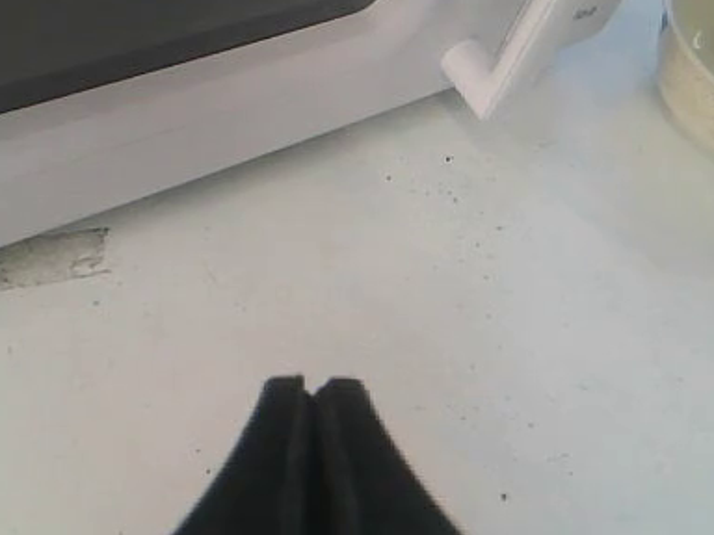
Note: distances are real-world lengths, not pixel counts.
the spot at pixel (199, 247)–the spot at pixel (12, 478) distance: 111 millimetres
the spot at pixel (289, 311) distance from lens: 355 millimetres
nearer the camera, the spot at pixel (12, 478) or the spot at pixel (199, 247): The spot at pixel (12, 478)
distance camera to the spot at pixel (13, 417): 306 millimetres
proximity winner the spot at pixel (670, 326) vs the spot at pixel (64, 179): The spot at pixel (64, 179)
